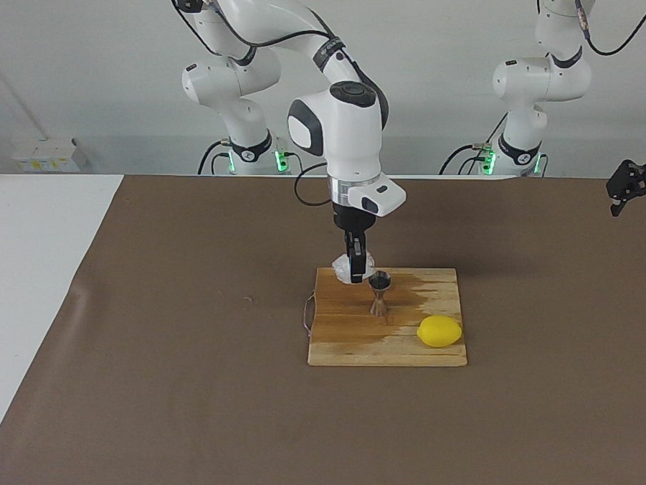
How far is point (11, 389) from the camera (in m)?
0.87
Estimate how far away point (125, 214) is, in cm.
114.7
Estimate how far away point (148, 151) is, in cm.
195.2
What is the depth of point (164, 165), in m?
2.03
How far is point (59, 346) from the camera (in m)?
0.93
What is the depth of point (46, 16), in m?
1.48
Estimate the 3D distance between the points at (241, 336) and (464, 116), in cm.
135.1
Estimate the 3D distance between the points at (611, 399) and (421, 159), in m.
1.40
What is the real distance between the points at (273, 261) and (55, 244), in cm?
54.3
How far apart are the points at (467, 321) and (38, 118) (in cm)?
192.1
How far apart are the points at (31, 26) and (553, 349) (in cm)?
192.9
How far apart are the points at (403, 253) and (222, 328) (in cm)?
45.4
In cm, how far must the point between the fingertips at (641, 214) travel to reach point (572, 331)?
32.5
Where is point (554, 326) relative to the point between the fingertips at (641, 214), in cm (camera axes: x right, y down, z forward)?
-5.3, 22.5, 23.0
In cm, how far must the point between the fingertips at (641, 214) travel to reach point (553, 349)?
34.3
